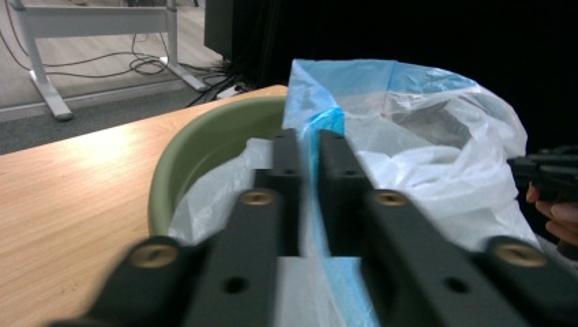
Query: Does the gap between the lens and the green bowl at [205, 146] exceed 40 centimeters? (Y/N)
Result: N
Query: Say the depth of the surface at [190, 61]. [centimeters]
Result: 214.8 centimeters
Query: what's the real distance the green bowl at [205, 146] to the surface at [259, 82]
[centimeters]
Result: 163.9 centimeters
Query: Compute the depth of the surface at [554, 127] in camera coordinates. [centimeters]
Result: 88.2 centimeters
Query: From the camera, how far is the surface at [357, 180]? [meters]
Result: 0.080 meters
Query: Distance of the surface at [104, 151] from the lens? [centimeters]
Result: 43.4 centimeters
